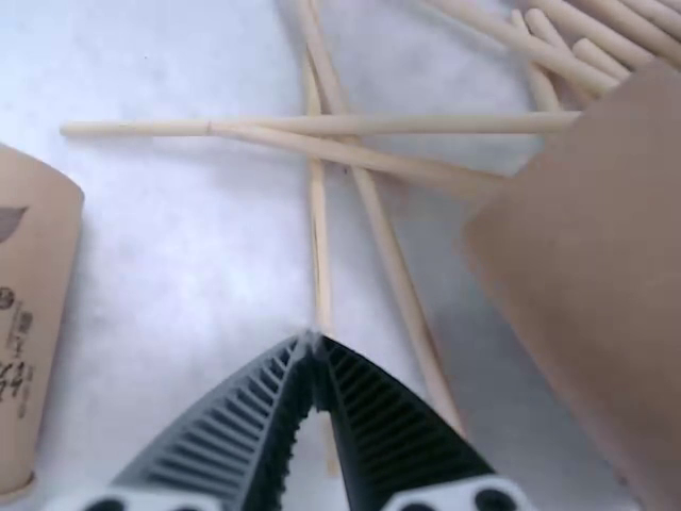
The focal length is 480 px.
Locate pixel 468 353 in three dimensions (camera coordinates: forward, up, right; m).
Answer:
(0.133, -0.029, 0.038)

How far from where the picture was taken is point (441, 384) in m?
0.129

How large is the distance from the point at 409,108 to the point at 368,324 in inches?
2.48

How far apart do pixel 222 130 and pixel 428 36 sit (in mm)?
65

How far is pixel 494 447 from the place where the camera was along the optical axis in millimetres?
131

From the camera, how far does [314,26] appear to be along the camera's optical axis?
0.143m

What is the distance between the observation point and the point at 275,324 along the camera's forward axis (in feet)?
0.458

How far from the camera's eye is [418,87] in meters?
0.140

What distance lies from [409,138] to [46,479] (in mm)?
147

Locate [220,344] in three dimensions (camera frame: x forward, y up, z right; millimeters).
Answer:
(141, -28, -32)

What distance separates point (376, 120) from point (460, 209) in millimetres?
34

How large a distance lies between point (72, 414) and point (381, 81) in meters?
0.134

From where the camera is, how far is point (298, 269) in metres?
0.140

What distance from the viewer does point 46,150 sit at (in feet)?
0.502

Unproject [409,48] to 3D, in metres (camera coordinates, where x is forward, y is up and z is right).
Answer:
(0.141, 0.058, 0.023)

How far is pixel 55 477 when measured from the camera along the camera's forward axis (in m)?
0.142

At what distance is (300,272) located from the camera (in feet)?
0.458
